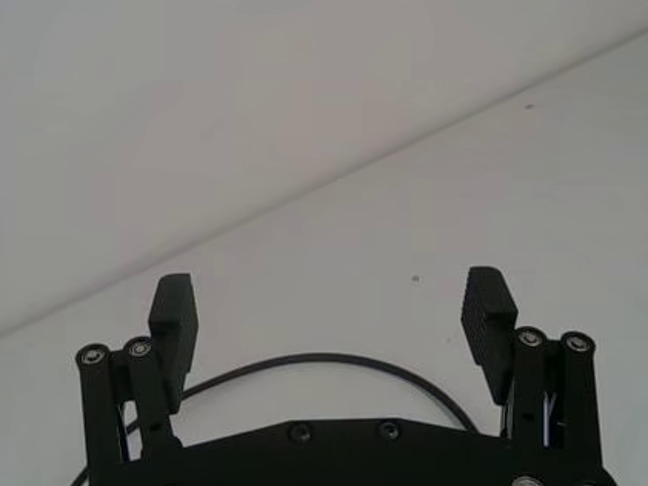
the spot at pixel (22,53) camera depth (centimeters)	36.3
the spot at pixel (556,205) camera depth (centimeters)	47.7
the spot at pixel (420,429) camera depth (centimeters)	11.3
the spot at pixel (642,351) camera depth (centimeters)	33.0
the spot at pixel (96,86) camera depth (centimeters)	39.5
